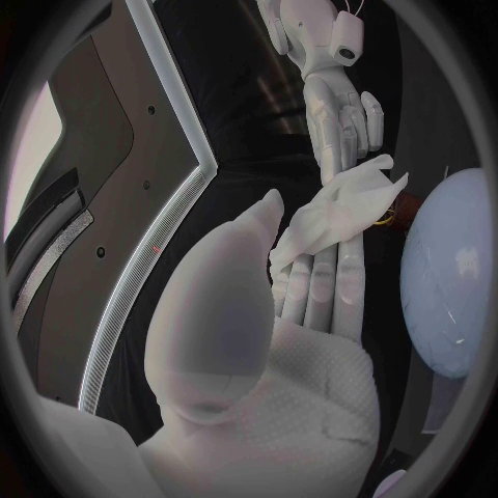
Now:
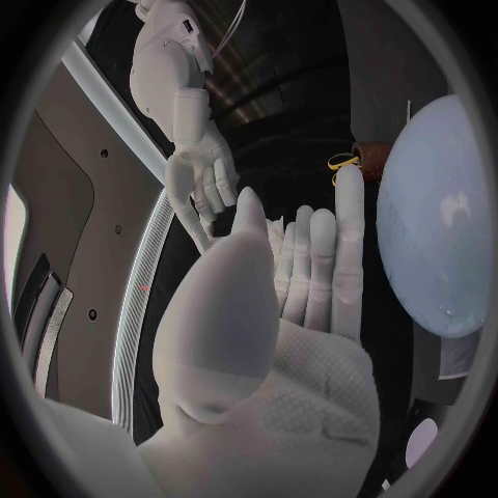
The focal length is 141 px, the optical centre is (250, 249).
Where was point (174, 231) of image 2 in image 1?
[199, 208]
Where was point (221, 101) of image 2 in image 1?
[270, 105]
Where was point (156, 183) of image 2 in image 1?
[192, 159]
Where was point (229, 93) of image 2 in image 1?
[279, 101]
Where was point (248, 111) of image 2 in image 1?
[292, 124]
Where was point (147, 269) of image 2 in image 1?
[164, 234]
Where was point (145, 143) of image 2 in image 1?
[191, 117]
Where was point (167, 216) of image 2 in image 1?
[195, 191]
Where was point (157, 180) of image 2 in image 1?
[194, 156]
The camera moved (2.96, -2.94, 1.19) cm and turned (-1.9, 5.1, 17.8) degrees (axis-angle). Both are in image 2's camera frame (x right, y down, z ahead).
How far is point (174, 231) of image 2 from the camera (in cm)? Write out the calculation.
Match in image 1: (199, 208)
Lens distortion: too large to triangulate
Depth ≈ 120.6 cm
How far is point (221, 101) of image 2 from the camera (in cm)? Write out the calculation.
Match in image 1: (270, 105)
Lens distortion: too large to triangulate
Depth ≈ 84.8 cm
